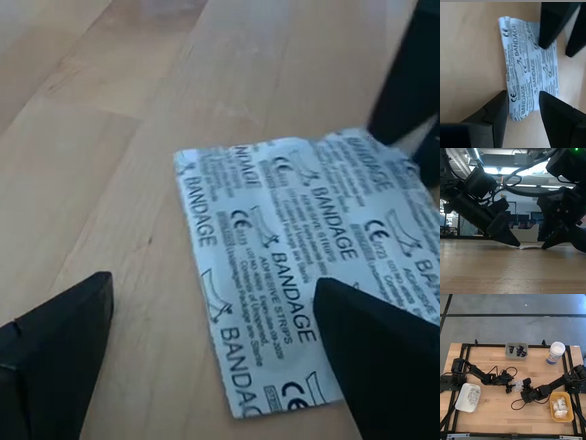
How far is it from the fingertips to the flat bandage packet at (x=289, y=250)?
Roughly 24 mm
